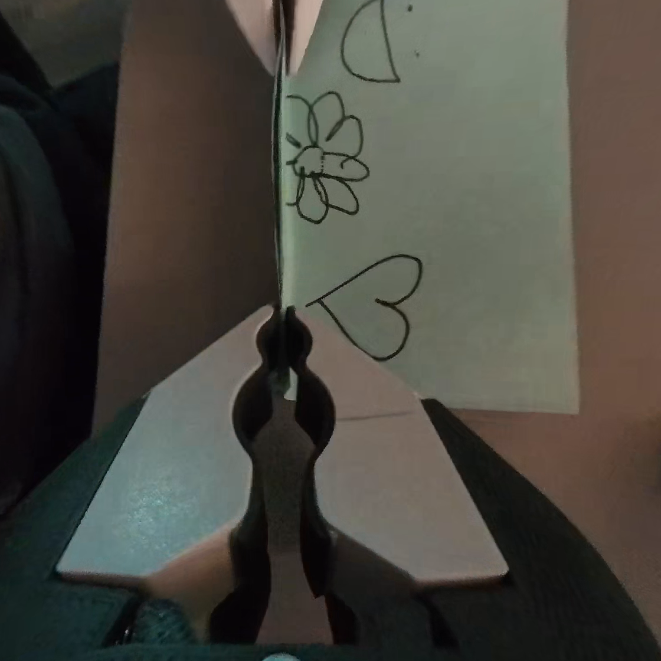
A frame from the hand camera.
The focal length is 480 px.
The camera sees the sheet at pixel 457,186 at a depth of 15.3 cm.
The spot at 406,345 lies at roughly 14.6 cm from the camera.
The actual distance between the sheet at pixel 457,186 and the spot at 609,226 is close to 4.3 cm.
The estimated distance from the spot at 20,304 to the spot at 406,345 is 25.8 cm.
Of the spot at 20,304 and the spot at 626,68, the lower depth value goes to the spot at 626,68.
